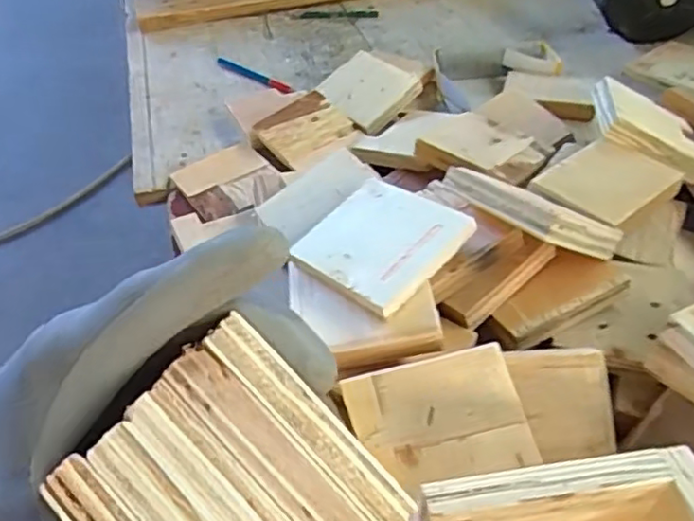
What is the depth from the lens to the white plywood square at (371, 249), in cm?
41.9
